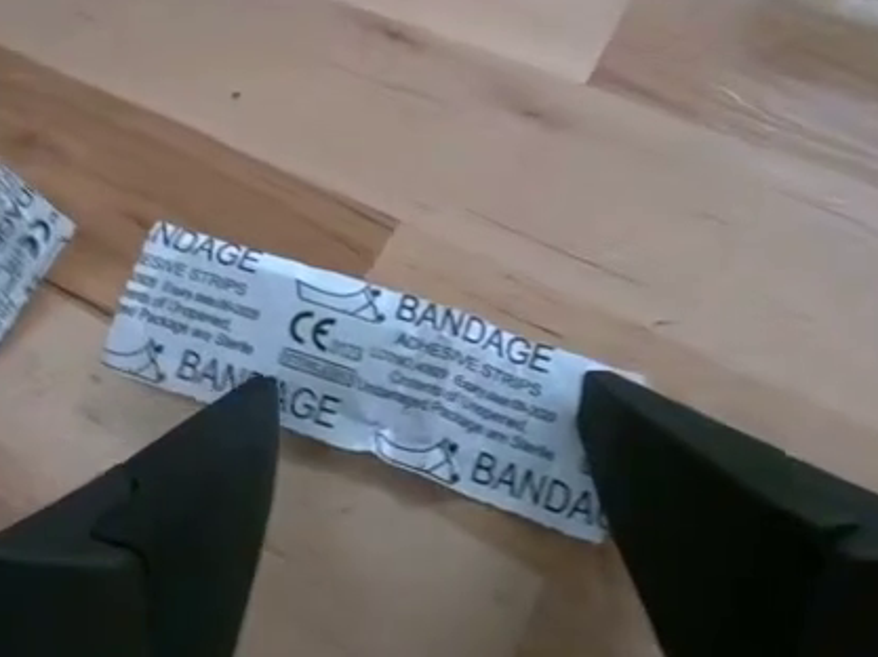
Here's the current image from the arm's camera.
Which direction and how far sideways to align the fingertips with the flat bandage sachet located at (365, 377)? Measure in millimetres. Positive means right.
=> -13
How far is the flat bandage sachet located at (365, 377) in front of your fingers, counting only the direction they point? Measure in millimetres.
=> 7
